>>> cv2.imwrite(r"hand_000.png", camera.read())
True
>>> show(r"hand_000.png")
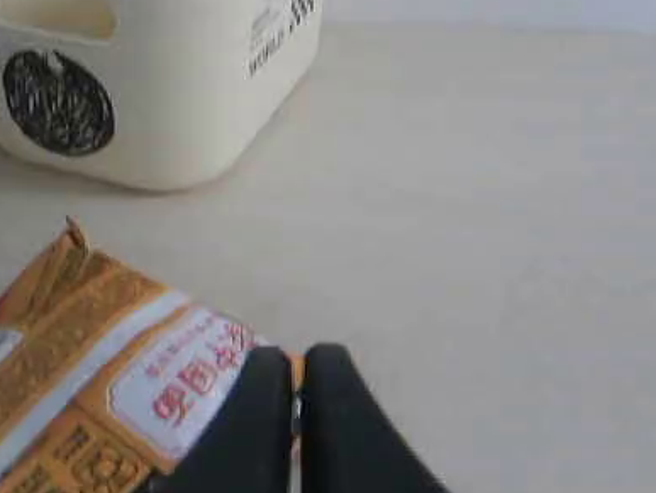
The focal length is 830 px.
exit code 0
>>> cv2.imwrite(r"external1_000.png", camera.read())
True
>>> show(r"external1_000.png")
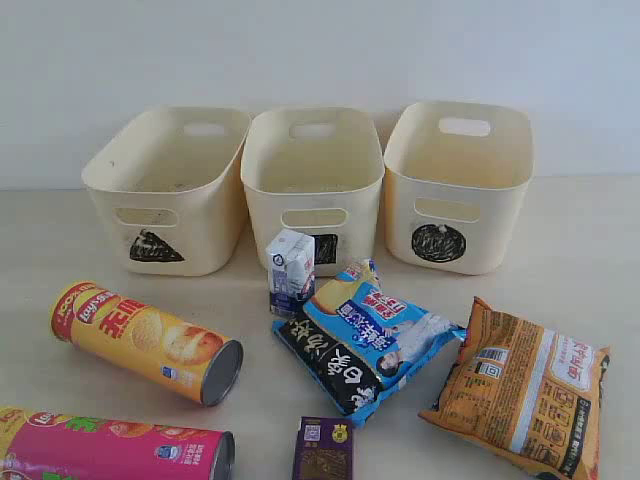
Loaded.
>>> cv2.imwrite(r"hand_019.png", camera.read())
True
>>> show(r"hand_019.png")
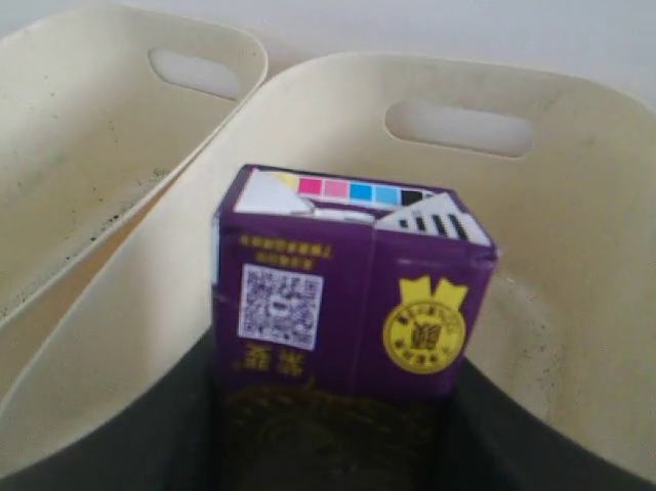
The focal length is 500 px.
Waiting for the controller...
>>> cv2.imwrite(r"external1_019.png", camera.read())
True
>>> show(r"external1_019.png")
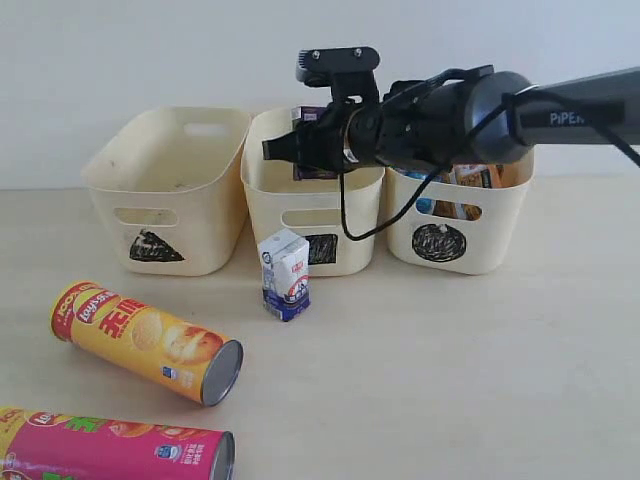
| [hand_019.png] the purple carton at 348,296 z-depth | 75 mm. |
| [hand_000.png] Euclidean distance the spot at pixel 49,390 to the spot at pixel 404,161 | 281 mm. |
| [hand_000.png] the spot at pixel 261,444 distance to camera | 90 mm. |
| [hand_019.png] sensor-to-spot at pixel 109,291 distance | 176 mm. |
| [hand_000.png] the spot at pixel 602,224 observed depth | 468 mm. |
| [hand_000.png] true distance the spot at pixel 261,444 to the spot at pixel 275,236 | 359 mm. |
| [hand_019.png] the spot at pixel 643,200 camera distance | 197 mm. |
